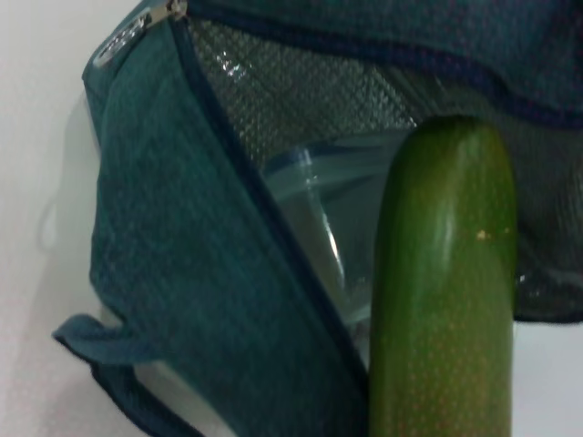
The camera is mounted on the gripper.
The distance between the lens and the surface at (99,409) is 23.9 cm.
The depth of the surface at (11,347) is 22.3 cm.
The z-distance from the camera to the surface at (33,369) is 22.6 cm.
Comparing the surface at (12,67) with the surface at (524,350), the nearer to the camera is the surface at (12,67).
